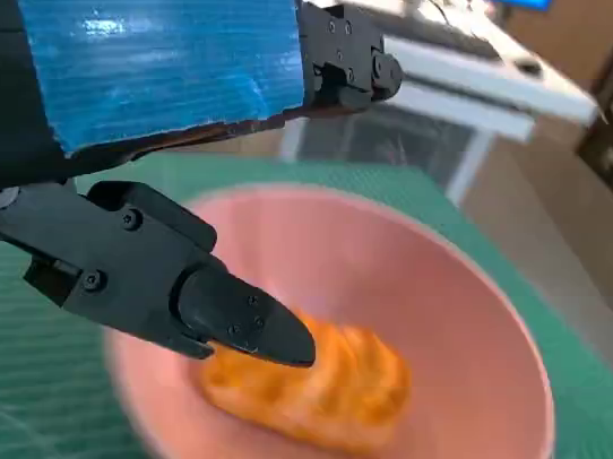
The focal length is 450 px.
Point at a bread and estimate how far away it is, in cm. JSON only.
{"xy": [319, 391], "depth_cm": 21.2}
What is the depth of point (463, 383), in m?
0.234
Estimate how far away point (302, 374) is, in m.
0.213
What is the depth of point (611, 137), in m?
2.612
